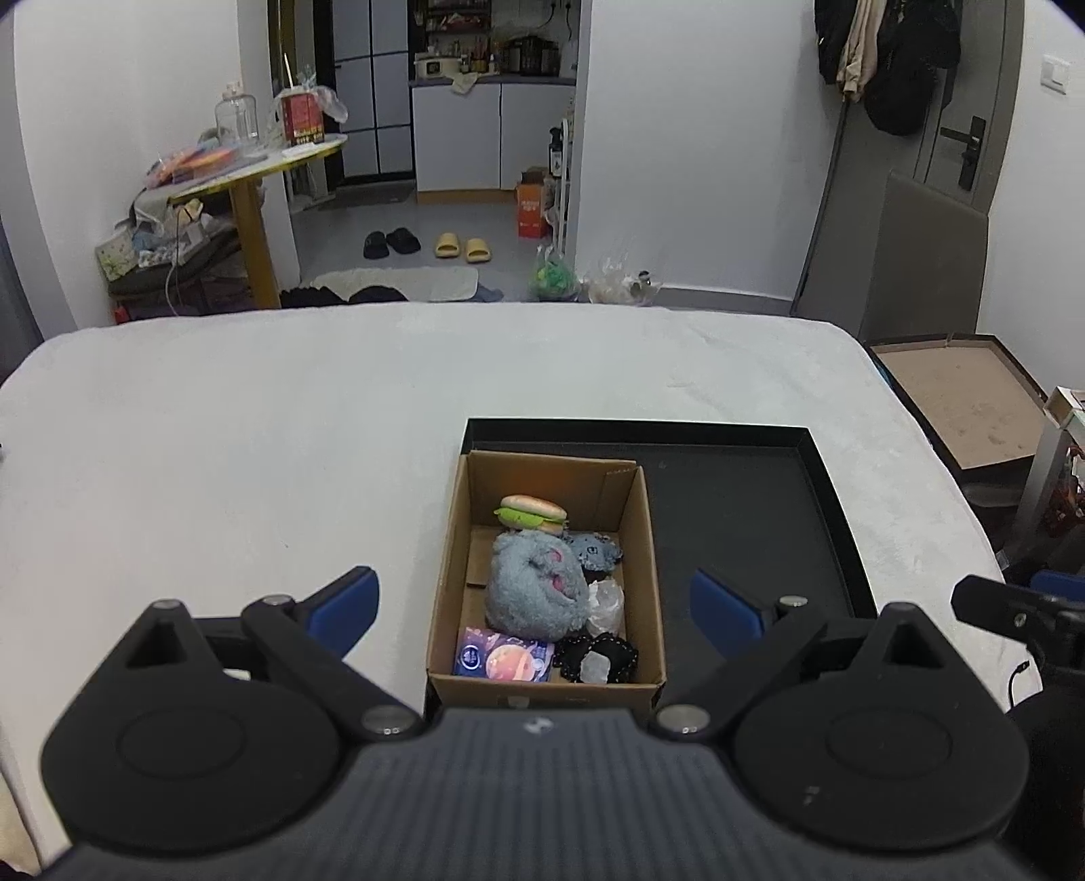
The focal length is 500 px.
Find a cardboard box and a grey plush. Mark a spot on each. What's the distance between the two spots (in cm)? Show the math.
Cardboard box: pixel (647, 542), depth ≈ 37.2 cm
Grey plush: pixel (535, 586), depth ≈ 36.4 cm
Difference in the image plane ≈ 9.0 cm
Depth difference = 37.2 - 36.4 = 0.8 cm
Straight-line distance = √(difference in the image plane² + depth difference²) = √(9.0² + 0.8²) = 9.0 cm
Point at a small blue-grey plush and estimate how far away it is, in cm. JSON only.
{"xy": [595, 551], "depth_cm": 42.9}
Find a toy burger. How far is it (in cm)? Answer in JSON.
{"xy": [533, 511], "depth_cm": 41.5}
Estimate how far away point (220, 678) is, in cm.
5.9
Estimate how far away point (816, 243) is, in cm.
159.3
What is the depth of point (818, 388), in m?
0.688
